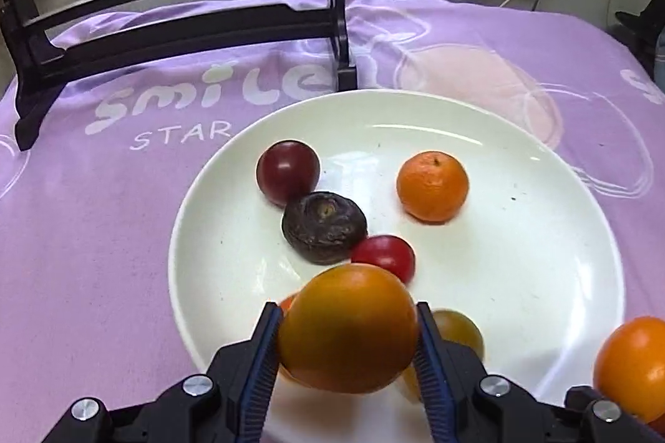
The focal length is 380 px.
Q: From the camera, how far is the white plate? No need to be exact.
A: ~9 inches.
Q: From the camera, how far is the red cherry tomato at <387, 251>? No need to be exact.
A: ~7 inches.
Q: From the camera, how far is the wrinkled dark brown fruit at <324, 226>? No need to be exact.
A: ~8 inches.
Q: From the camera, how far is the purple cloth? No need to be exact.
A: ~7 inches.
